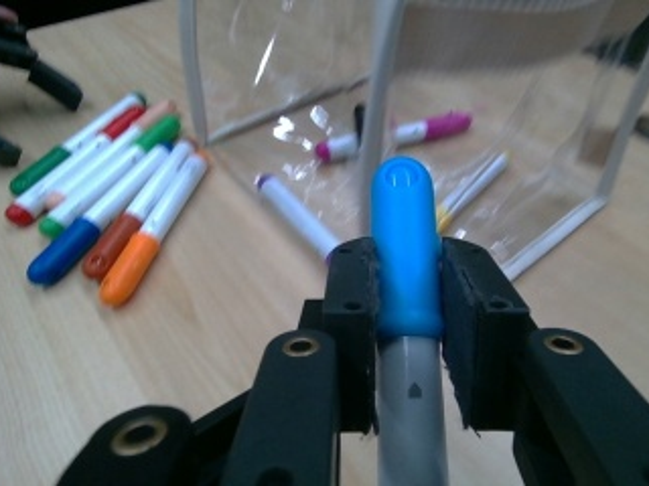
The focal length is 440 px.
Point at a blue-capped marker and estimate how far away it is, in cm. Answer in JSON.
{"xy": [74, 241], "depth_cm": 26.3}
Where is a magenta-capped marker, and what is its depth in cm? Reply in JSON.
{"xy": [439, 126], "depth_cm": 36.0}
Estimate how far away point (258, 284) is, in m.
0.262
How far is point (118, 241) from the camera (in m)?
0.262
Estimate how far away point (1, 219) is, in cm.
29.2
